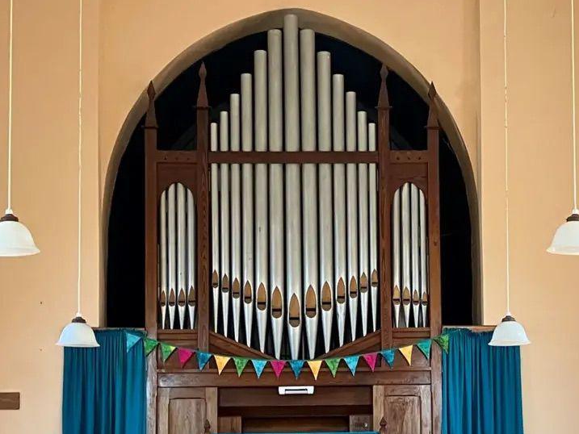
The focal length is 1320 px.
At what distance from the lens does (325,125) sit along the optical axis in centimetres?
1145

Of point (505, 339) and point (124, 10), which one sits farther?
point (124, 10)

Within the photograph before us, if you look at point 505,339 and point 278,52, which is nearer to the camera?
point 505,339

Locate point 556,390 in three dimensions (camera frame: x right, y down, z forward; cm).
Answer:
(228, 148, 1119)

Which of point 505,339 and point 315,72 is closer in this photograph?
point 505,339

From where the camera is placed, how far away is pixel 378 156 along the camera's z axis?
37.3 feet

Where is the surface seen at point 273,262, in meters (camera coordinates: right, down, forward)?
(-0.14, 0.39, 11.21)

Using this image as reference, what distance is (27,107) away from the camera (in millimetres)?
11416

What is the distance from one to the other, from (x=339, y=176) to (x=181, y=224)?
1.42 m

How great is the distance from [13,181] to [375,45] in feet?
11.4

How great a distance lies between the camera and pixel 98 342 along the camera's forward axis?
36.2ft

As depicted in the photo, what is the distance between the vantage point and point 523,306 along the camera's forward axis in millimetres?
11283

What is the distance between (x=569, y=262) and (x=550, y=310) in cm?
46

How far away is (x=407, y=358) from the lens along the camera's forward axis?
438 inches

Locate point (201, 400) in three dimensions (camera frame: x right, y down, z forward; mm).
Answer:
(-744, 1553, 11139)

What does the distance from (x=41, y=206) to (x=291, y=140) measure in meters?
2.22

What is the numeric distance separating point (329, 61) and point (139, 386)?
327 centimetres

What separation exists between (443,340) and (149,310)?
2.51 meters

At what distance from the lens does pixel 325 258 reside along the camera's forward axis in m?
11.2

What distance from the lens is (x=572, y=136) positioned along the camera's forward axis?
11468 mm

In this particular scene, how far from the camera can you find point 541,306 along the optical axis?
11.3 m
